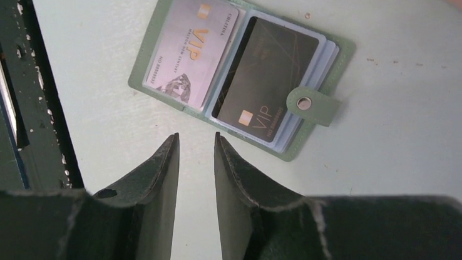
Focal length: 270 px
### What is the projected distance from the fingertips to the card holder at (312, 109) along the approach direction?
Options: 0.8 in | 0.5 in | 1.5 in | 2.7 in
1.5 in

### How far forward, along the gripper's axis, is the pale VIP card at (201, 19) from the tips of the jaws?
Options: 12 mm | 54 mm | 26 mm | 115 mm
115 mm

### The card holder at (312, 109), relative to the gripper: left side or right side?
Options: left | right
right

